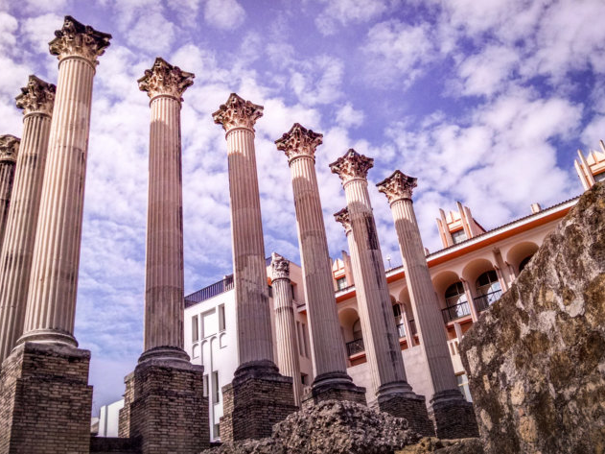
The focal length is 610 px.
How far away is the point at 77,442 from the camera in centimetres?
1193

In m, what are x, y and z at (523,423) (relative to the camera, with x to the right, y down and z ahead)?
(1.29, 1.15, 3.49)

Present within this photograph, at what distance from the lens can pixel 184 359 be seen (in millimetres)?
15072

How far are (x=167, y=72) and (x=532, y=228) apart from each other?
842 inches

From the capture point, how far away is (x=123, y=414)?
14555mm

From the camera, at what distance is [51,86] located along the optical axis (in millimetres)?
19212

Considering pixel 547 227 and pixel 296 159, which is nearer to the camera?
pixel 296 159

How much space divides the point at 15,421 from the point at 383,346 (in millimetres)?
13422

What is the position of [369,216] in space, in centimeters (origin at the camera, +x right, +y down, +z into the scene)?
(274, -43, 2456)

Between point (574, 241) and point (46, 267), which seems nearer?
point (574, 241)

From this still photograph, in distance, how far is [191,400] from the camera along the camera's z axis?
14.3 m

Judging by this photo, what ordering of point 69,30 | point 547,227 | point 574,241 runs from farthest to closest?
point 547,227
point 69,30
point 574,241

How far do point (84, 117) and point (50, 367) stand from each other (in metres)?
6.98

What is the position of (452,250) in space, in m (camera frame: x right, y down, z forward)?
(8.45, 1.30, 33.93)

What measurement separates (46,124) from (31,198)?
117 inches

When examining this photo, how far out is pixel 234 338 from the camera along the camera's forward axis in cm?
3509

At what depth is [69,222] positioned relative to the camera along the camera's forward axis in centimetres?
1458

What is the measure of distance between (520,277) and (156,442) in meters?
11.2

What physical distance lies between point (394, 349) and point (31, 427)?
522 inches

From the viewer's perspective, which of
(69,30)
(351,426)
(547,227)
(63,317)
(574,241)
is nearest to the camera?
(574,241)

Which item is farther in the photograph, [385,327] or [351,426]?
[385,327]

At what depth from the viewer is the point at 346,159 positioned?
84.2ft

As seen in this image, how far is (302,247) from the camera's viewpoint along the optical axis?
21477 mm
